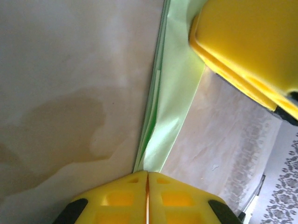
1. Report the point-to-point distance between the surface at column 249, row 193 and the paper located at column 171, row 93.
The surface at column 249, row 193 and the paper located at column 171, row 93 are 47.6cm apart.
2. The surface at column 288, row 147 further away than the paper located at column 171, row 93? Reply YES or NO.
YES.
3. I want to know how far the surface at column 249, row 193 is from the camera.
The surface at column 249, row 193 appears at a camera distance of 44.4cm.
